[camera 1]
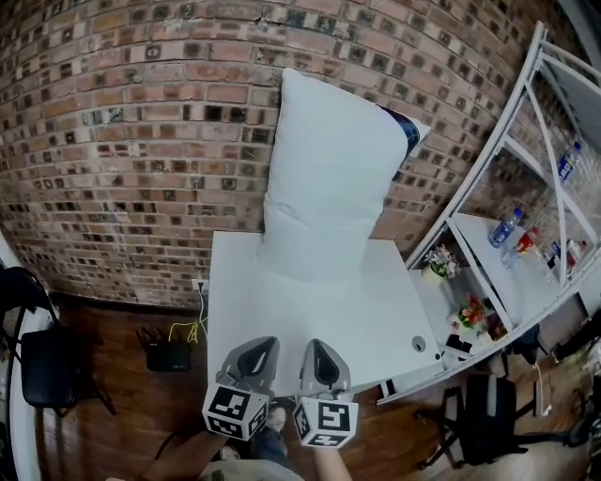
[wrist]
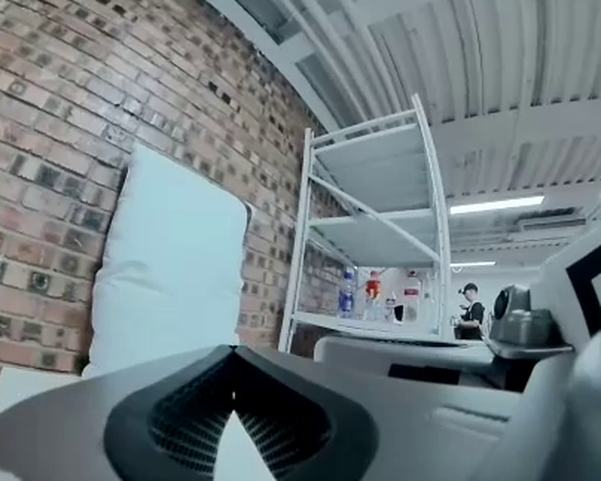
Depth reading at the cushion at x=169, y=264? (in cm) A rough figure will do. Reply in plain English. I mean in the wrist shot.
39cm from the camera.
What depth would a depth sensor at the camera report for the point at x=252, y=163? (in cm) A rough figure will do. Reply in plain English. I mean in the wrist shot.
It's about 91cm away.
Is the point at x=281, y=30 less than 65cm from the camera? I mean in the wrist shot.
No
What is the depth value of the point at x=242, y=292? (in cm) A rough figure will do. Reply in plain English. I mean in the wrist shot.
Looks like 82cm.
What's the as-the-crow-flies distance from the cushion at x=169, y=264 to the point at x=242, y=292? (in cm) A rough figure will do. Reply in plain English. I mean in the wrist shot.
Looks like 46cm.
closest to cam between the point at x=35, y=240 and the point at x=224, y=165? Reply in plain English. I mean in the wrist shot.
The point at x=35, y=240 is the nearer one.
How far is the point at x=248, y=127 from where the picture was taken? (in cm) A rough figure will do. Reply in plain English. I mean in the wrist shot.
The point at x=248, y=127 sits about 91cm away.
